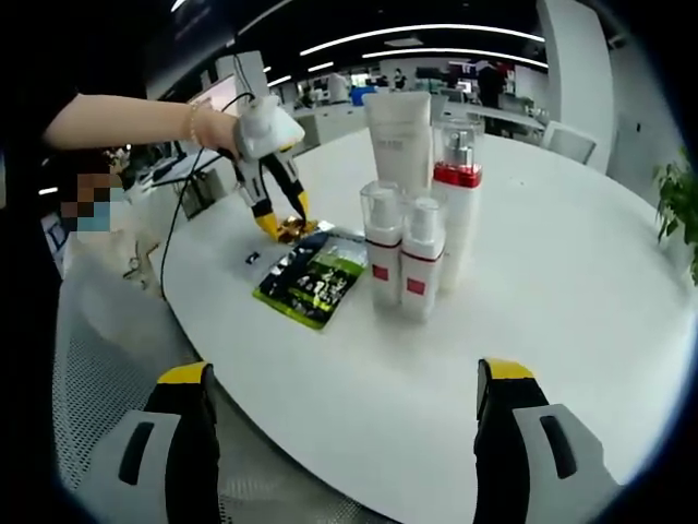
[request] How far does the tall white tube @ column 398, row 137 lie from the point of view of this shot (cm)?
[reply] 16.7 cm
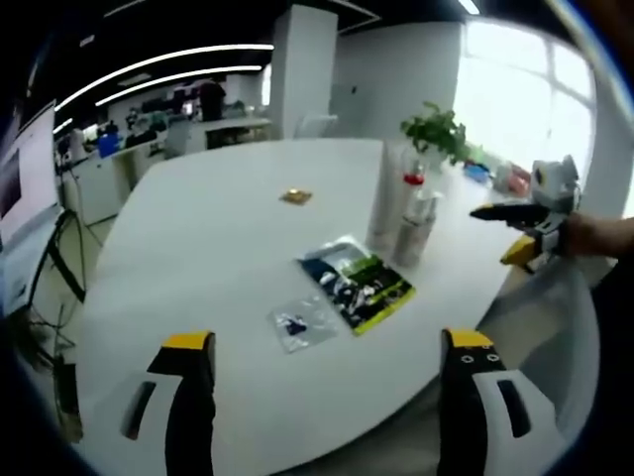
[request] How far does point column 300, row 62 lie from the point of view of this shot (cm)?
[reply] 212.6 cm
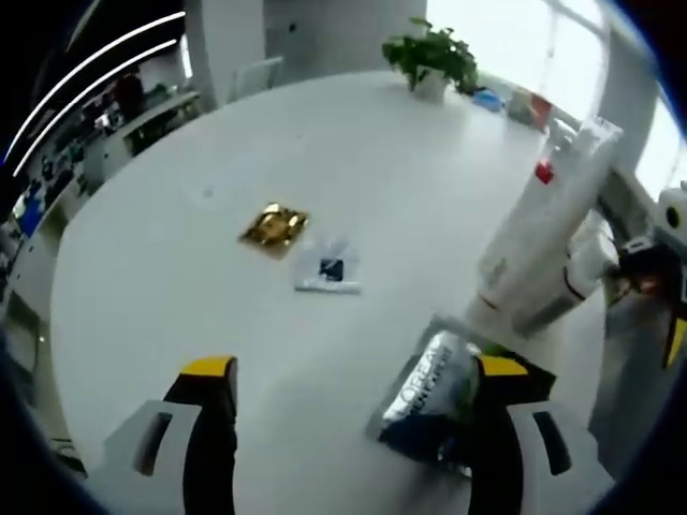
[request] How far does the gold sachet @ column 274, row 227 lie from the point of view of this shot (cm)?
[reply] 24.4 cm
